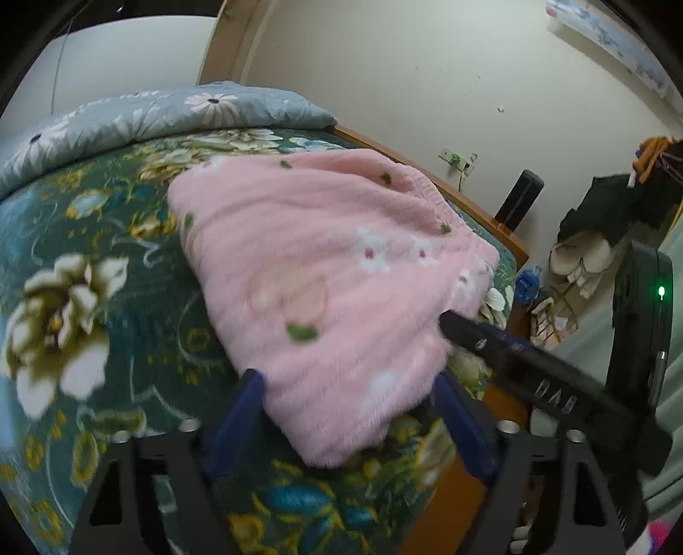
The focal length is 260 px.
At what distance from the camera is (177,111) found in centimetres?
36.0

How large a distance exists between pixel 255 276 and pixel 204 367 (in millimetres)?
76

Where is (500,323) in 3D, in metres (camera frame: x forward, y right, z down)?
(0.321, 0.219, 0.032)

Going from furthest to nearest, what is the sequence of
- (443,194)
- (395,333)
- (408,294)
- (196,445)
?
(443,194) → (408,294) → (395,333) → (196,445)

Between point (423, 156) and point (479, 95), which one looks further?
point (423, 156)

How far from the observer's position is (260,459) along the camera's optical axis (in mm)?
127

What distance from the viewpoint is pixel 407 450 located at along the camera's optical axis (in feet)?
0.536

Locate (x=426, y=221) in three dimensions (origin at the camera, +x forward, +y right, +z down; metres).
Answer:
(0.230, 0.077, -0.075)

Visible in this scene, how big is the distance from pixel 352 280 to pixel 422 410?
122 mm

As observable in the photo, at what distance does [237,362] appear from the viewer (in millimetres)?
119

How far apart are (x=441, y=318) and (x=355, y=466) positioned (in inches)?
4.32

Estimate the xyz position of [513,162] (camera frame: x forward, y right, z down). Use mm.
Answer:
(1216, 1052, -859)

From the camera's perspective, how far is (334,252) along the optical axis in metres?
0.152

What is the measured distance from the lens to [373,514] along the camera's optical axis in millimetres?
124

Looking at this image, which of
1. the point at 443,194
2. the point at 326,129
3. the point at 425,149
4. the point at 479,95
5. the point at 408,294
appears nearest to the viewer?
the point at 408,294

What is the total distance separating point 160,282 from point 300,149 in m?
0.443

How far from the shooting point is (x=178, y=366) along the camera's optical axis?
142mm

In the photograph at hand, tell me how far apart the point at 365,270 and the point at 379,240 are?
0.105 feet

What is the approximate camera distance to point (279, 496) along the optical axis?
4.56 inches

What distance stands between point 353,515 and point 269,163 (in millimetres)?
259

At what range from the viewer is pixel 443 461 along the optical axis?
16.7cm

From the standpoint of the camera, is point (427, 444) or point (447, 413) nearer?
point (447, 413)

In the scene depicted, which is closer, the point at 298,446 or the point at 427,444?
the point at 298,446
